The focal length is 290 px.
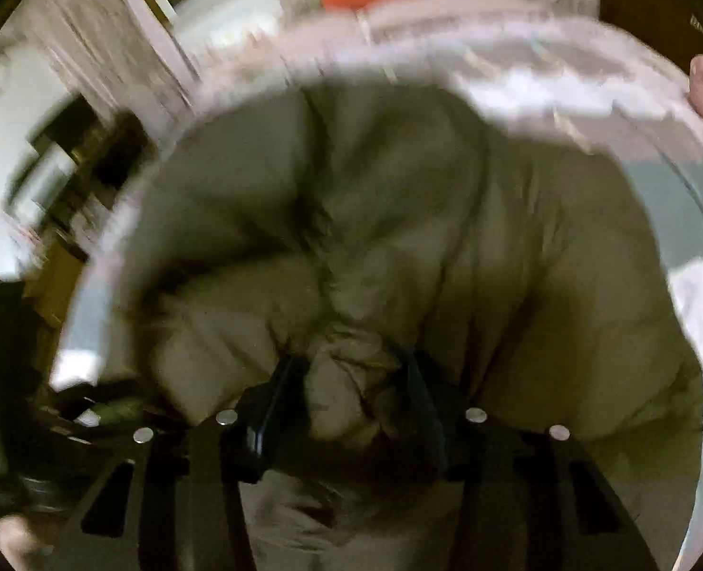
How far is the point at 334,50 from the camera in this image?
2.261 ft

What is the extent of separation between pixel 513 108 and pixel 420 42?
44.4cm

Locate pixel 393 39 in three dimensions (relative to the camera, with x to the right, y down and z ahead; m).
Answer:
(0.120, -0.707, 0.610)

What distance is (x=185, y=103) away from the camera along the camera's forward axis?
1109 millimetres

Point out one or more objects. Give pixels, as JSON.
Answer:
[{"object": "olive puffer jacket", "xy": [404, 225]}]

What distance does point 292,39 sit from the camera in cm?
70.2

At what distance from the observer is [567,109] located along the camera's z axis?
298 mm

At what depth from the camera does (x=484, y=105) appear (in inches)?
13.64

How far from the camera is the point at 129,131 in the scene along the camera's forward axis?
1.143m

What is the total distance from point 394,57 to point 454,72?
20.0 cm

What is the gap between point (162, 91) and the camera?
0.972 meters

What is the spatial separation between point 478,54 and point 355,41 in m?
0.445

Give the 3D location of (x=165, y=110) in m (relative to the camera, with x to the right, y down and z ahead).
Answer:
(-0.933, -0.874, 1.042)

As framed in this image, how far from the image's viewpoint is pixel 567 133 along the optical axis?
27.7 cm

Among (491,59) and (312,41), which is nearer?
(491,59)

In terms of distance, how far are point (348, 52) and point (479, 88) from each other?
0.476m
